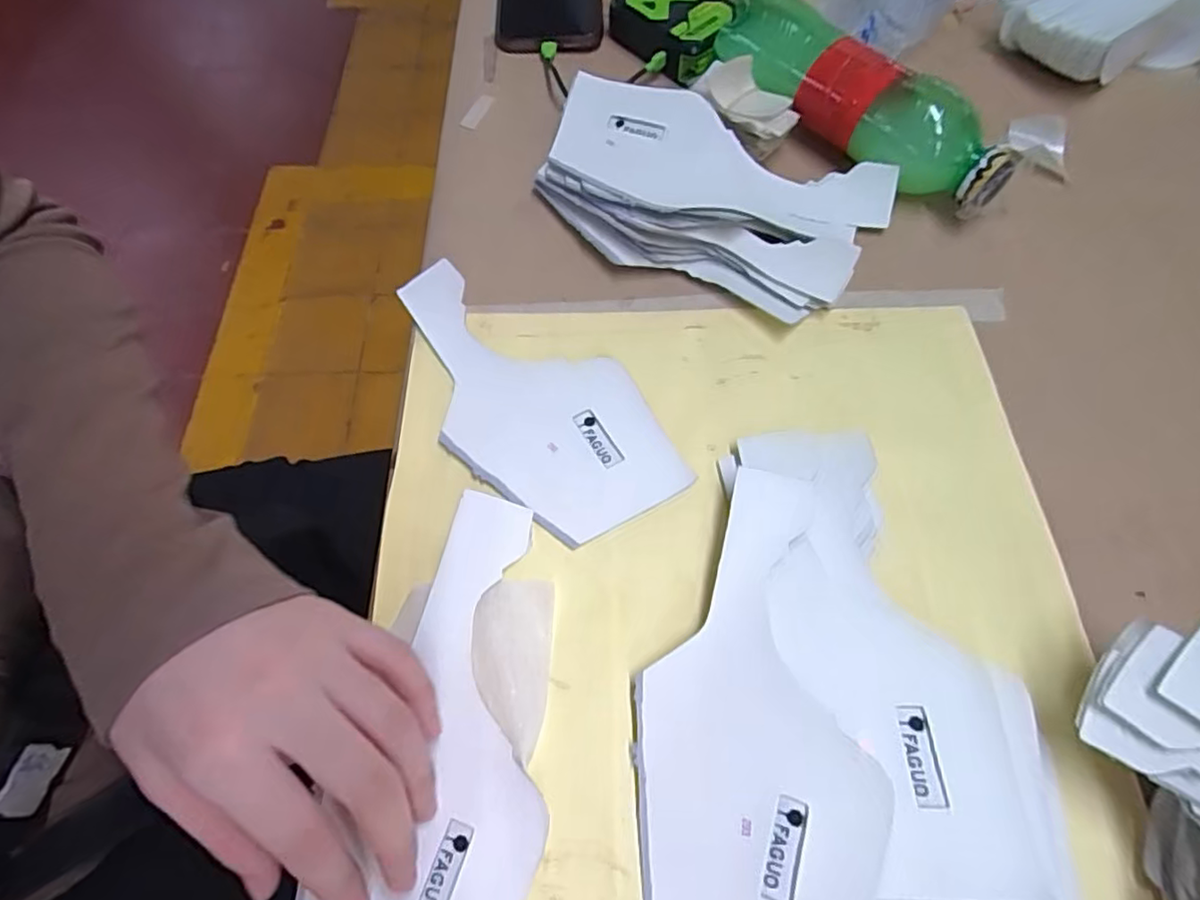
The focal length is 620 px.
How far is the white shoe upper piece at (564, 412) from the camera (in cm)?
33.0
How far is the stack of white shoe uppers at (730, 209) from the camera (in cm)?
37.7
